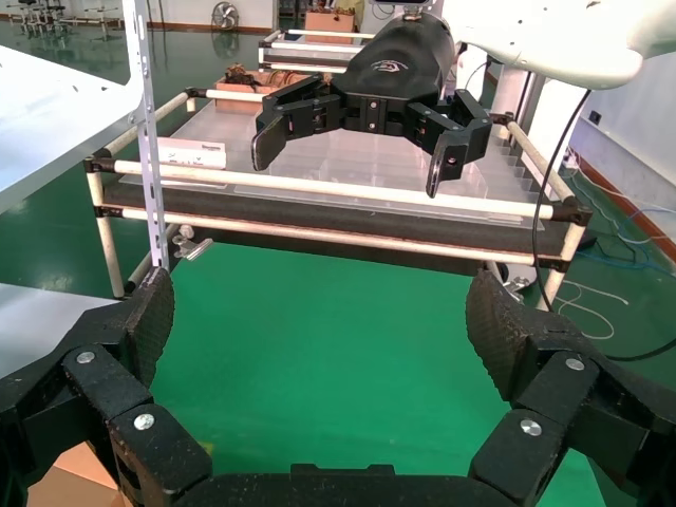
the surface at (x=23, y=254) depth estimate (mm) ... 2051
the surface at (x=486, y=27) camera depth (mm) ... 522
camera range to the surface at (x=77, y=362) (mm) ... 99
